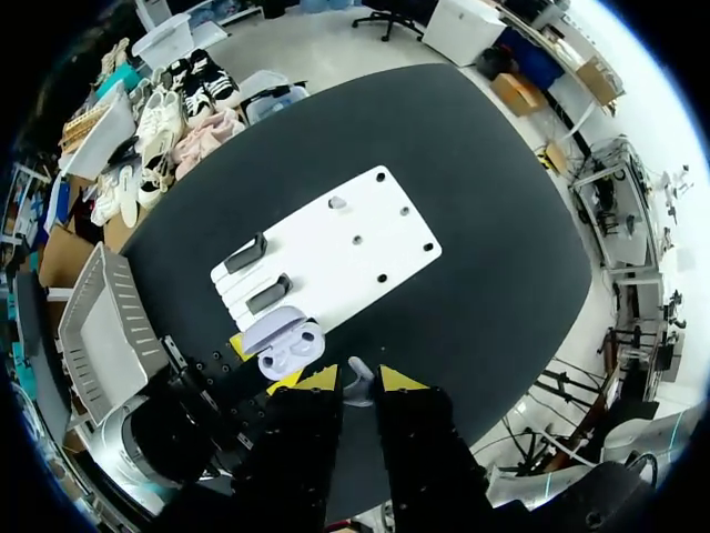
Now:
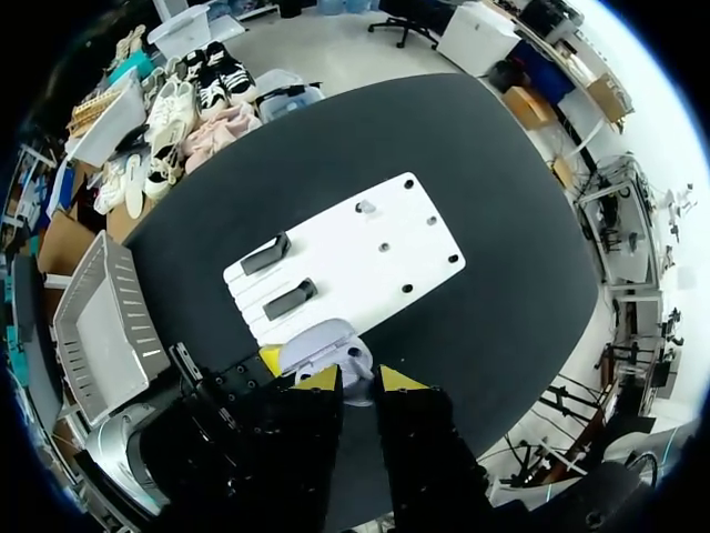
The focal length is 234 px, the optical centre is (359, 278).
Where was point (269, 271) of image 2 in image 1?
[251, 269]
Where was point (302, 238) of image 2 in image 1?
[278, 236]
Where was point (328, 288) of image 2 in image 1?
[305, 281]
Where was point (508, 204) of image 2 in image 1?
[487, 191]
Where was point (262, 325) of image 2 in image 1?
[247, 320]
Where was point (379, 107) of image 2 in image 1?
[353, 104]
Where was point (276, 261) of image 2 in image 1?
[257, 259]
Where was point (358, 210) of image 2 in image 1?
[330, 206]
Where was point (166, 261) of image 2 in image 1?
[160, 265]
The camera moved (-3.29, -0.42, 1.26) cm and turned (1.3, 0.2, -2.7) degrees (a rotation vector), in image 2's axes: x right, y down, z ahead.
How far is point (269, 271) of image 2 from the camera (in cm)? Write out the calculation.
In image 1: (251, 269)
Lens distortion: too large to triangulate
Depth by eye ≈ 28.0 cm
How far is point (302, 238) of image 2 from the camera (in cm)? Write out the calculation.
In image 1: (278, 236)
Lens distortion: small
Without the rotation = (278, 236) rotated by (-1.3, -0.2, 2.7) degrees = (279, 238)
Parallax in x = 279 - 302 = -23 px
Pixels from centre = 279 - 359 = -80 px
Depth = (focal length * move right - pixels from centre * move ahead) / parallax = (234 * (-3.29) - (-80) * 1.26) / (-23) = (-769.86 - (-100.8)) / (-23) = -669.06 / (-23) = 29.1 cm
